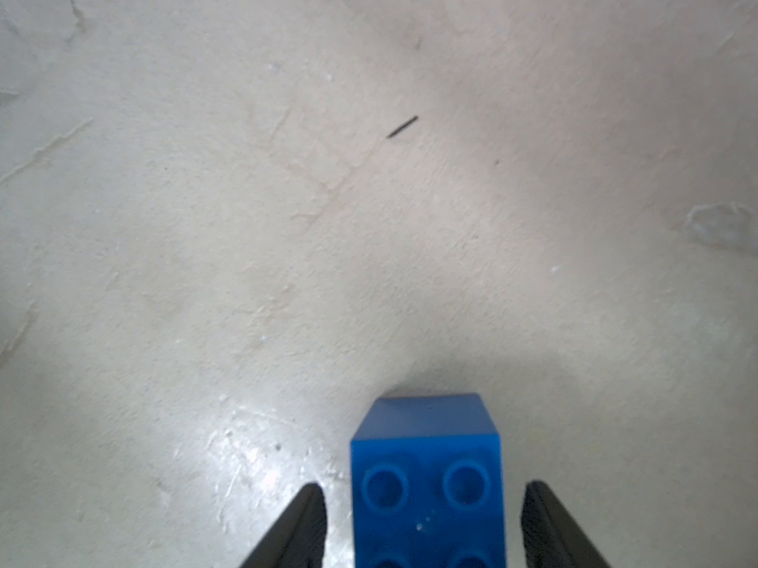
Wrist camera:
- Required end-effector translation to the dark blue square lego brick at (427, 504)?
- Right by 0.000 m; up by 0.013 m; back by 0.008 m.
